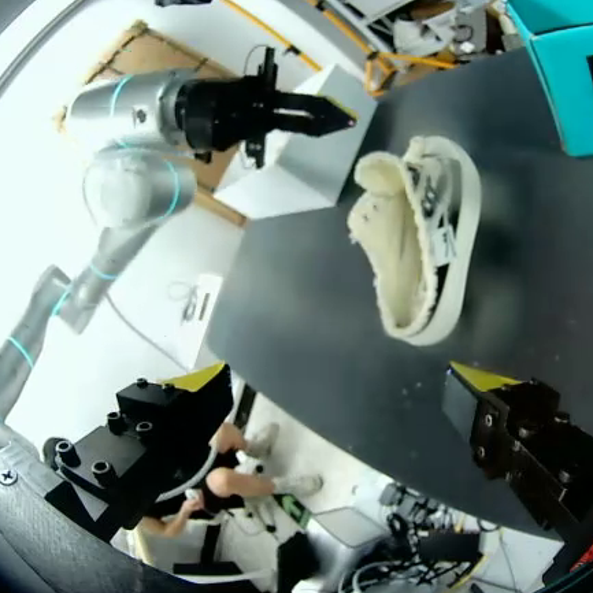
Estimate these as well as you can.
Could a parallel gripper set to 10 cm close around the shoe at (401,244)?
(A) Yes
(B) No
(B) No
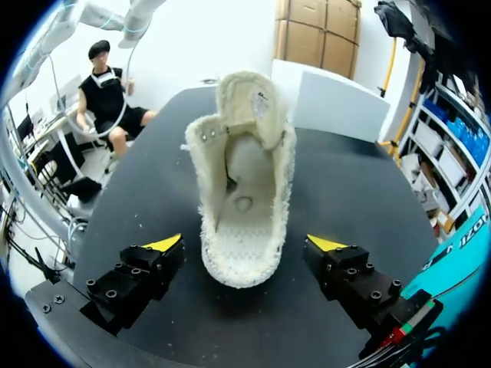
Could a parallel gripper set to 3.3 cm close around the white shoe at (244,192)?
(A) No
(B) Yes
(A) No
